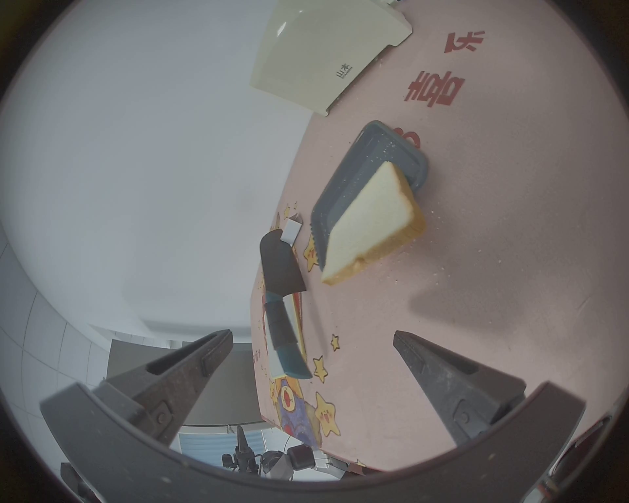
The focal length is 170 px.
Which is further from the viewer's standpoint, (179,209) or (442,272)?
(179,209)

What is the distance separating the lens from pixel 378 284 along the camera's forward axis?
142mm

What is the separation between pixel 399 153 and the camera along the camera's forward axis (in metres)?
0.13

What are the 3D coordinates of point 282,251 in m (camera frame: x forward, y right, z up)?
(0.314, -0.059, 0.000)

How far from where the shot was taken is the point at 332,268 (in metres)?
0.15

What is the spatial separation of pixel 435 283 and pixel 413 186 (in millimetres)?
68

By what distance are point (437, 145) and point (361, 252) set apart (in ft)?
0.34

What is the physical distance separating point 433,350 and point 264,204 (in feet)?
1.77

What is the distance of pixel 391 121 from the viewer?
5.45 inches

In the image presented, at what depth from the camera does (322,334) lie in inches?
8.24

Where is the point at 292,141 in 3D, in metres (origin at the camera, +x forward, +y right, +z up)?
(0.398, -0.057, 0.290)

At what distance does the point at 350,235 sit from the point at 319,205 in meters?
0.11

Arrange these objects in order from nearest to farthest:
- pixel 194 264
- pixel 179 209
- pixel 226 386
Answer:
pixel 179 209 < pixel 194 264 < pixel 226 386

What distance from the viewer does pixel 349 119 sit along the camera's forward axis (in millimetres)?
210

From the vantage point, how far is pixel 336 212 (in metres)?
0.21

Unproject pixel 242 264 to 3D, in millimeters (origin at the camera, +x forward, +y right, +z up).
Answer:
(686, -303, -55)

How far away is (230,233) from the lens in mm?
562

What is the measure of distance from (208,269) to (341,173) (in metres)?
0.69

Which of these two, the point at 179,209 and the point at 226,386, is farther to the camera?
the point at 226,386

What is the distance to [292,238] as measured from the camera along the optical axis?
330 millimetres

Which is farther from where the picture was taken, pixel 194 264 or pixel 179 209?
pixel 194 264

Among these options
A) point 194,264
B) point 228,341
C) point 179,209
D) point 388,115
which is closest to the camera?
point 228,341

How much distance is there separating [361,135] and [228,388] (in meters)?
1.35
